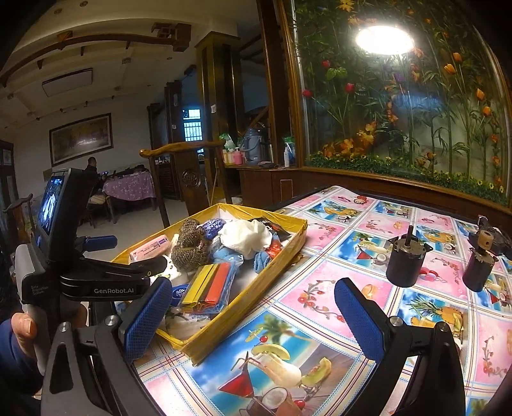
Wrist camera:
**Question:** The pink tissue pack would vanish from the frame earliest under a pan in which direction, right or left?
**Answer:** Right

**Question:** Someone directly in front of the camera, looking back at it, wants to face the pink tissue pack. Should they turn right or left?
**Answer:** Right

